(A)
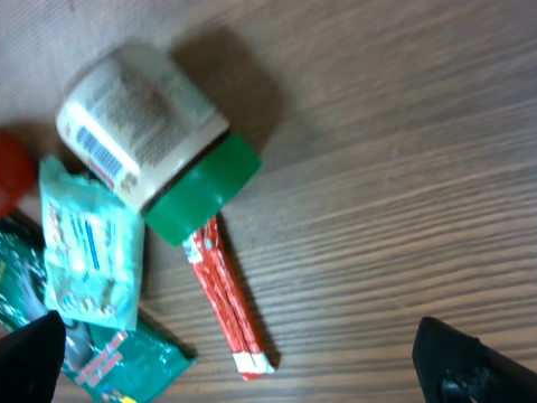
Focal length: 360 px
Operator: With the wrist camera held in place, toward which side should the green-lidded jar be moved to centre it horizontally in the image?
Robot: right
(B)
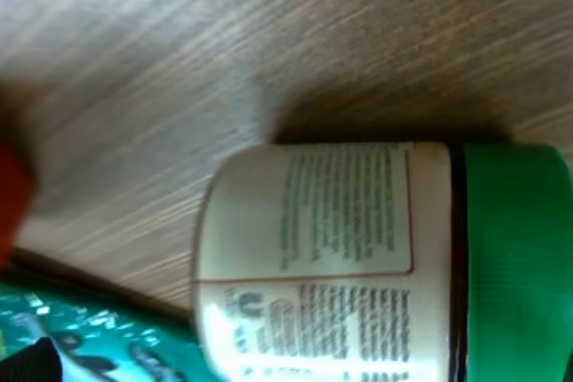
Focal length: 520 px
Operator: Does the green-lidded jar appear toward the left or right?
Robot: right
